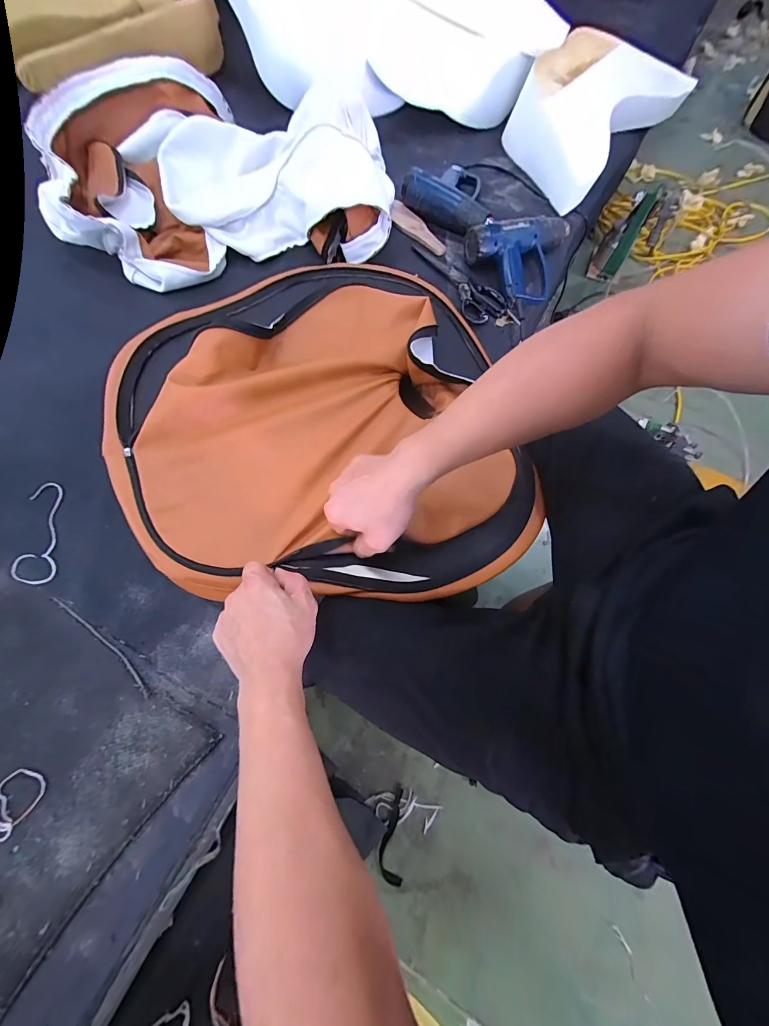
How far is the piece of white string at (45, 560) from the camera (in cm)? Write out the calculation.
Edge pixels: (57, 482), (28, 586)
Actual size ≈ 18.2 cm
Size in the image = √((57 − 28)² + (586 − 482)²) = 108 px
Focal length ≈ 360 px
Depth = focal length × actual size / size in the image = 360 × 18.2 / 108 = 60.7 cm
